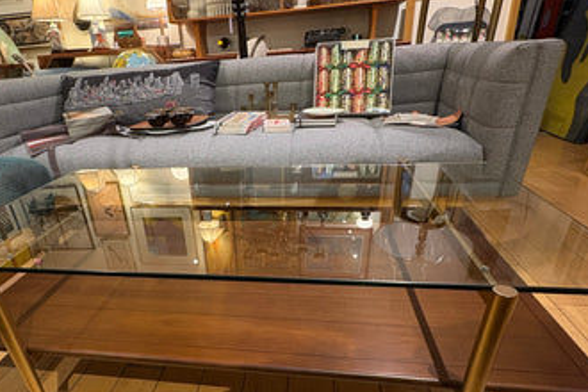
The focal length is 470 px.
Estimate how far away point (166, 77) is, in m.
1.500
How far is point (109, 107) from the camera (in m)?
1.489
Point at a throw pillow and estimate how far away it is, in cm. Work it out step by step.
Position in the image: (141, 89)
Endpoints: (63, 95), (214, 84)
Apparent size = √((214 − 63)² + (95 − 84)²) = 151 px
Actual size ≈ 48.7 cm
Depth = focal length × actual size ÷ apparent size = 470 × 48.7 ÷ 151 = 151.6 cm
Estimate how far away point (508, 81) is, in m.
1.087
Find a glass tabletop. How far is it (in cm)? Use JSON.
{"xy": [296, 228], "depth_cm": 77.1}
